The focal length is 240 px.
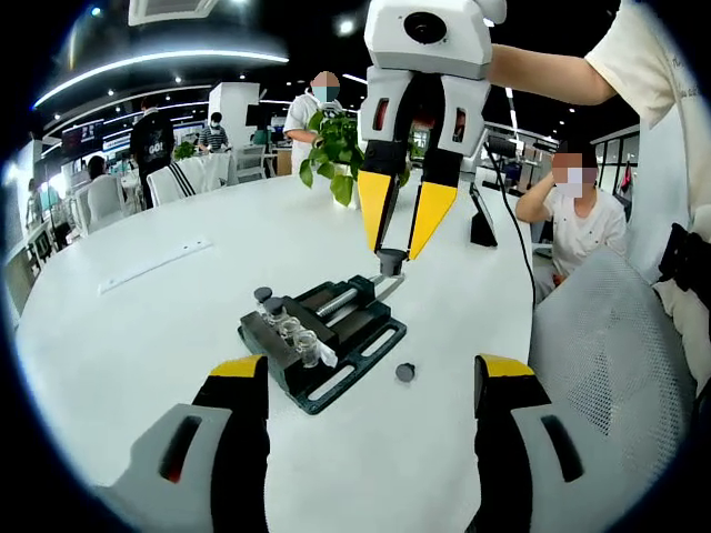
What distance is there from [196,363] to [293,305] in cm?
13.3

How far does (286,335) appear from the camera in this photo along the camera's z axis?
18.8 cm

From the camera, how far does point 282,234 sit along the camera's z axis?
0.495m

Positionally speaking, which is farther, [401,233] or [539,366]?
[401,233]

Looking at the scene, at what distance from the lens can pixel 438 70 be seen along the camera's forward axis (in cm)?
11.1

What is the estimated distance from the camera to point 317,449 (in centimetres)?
13.5

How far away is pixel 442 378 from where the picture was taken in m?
0.206

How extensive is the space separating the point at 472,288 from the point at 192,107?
6644mm

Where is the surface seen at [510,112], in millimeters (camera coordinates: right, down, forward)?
(3398, -3391, 3919)

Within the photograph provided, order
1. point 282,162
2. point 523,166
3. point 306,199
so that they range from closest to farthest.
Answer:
1. point 306,199
2. point 282,162
3. point 523,166

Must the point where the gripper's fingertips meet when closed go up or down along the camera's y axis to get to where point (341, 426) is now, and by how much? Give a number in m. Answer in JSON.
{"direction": "down", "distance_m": 0.081}

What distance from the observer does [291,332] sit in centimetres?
19.0

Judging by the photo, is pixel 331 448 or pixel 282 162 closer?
pixel 331 448

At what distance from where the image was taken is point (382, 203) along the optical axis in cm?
13.4

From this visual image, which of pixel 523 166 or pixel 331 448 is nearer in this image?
pixel 331 448

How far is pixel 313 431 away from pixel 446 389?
12.9 centimetres

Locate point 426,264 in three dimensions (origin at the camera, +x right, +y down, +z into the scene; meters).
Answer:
(0.111, 0.013, 0.418)

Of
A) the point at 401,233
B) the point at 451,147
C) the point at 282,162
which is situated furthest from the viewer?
the point at 282,162

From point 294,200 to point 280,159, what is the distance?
10.636 feet

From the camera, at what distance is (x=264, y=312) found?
208mm

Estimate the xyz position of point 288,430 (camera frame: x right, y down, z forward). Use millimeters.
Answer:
(-63, 142, 147)

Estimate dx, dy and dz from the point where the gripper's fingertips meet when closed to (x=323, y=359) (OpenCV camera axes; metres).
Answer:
(-0.038, 0.028, 0.069)

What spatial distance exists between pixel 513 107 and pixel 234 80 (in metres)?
6.116

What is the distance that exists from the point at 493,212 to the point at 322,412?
3.170 feet

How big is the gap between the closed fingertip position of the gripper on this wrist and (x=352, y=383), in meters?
0.102

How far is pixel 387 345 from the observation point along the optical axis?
0.239m

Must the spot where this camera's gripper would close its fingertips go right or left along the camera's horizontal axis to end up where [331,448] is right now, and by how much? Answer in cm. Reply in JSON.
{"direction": "left", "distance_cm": 3.0}
